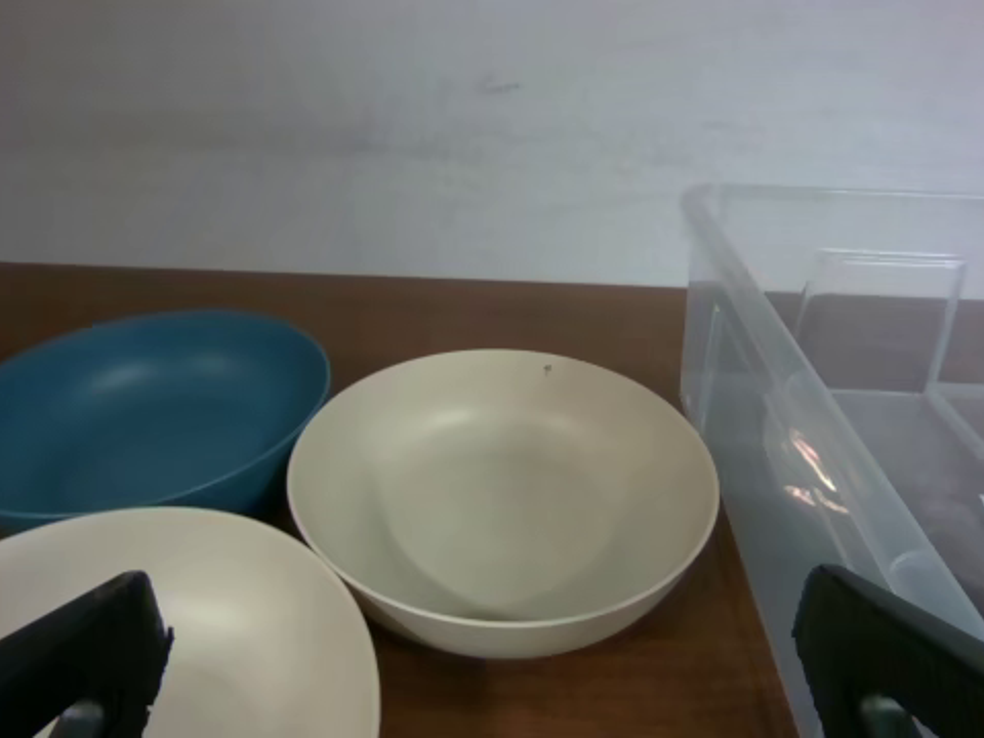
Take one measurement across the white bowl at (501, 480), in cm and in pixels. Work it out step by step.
Actual span ≈ 18.4 cm
Opposite edges: (292, 504), (716, 504)
Span in the image = 716 - 292 = 424 px
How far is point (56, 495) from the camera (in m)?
0.359
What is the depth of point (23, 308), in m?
0.568
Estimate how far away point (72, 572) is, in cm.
26.5
